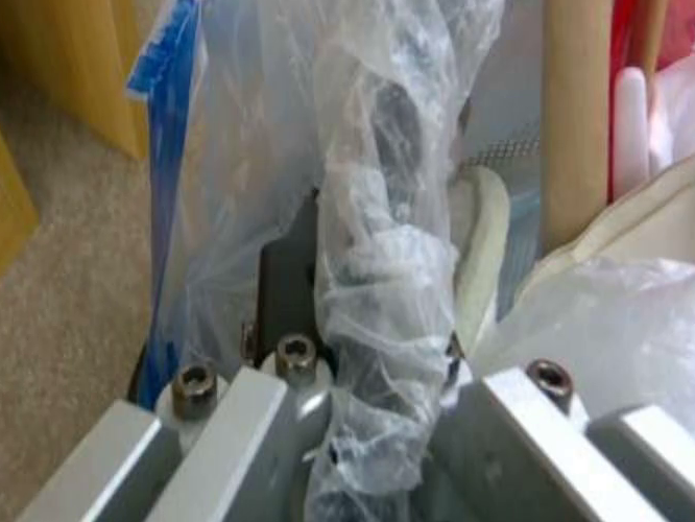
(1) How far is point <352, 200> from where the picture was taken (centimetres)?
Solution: About 9.2 cm.
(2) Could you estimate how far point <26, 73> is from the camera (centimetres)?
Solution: About 48.4 cm.
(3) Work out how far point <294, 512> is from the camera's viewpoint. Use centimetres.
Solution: About 9.2 cm.
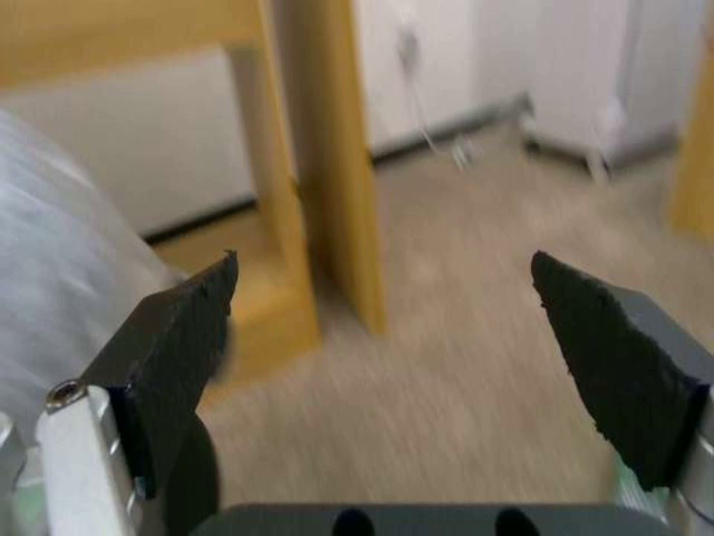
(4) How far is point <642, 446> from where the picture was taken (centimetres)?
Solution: About 8.1 cm.
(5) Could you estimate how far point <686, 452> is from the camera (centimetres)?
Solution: About 7.3 cm.
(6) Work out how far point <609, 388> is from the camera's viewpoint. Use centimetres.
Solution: About 9.0 cm.
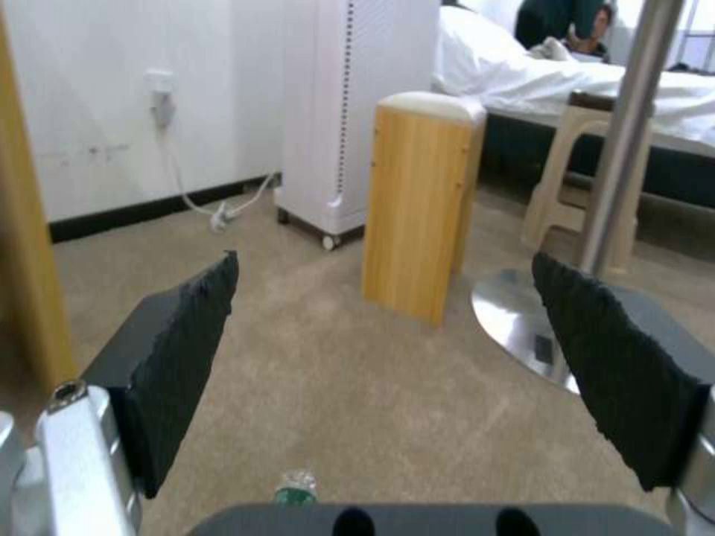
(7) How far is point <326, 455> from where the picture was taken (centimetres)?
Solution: About 63.0 cm.
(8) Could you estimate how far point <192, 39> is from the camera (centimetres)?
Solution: About 131.2 cm.
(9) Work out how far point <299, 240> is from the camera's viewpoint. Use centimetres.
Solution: About 132.2 cm.
